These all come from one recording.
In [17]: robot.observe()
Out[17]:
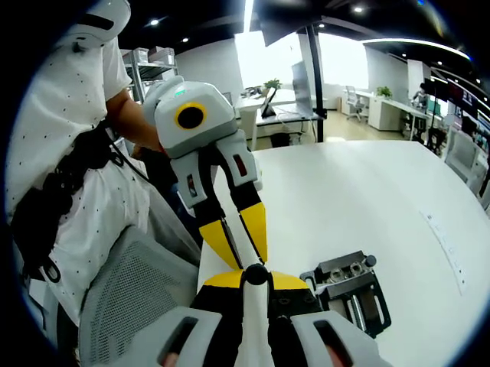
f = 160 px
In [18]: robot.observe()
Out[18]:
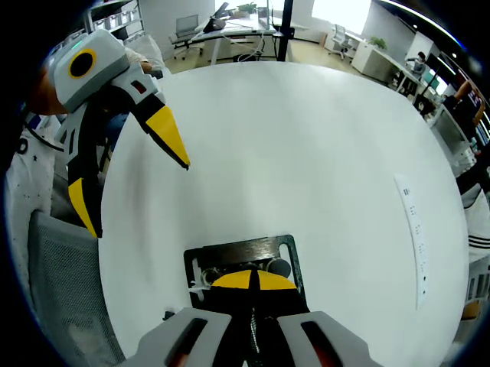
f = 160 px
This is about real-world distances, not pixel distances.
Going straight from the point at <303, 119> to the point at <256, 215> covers 211mm.
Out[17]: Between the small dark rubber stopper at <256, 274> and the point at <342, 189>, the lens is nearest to the small dark rubber stopper at <256, 274>.
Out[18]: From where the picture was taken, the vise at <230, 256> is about 147mm away.
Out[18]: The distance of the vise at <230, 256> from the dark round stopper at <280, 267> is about 49mm.
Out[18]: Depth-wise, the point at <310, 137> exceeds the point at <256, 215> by 55mm.
